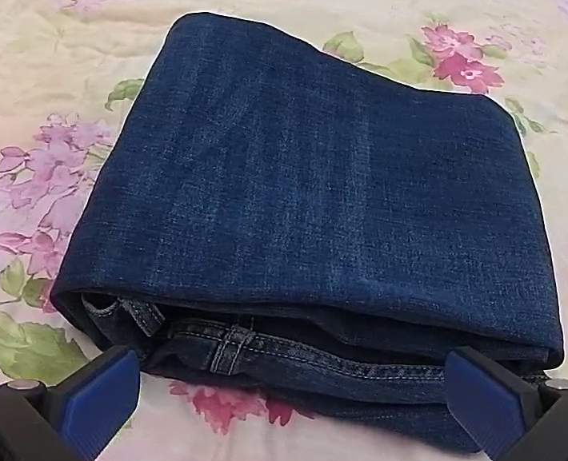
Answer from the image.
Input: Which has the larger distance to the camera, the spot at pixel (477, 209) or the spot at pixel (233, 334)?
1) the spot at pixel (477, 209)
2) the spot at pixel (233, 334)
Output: 1)
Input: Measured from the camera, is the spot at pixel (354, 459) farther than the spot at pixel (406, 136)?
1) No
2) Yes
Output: 1)
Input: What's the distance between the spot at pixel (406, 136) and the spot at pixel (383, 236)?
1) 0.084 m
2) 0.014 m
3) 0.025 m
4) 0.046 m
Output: 1)
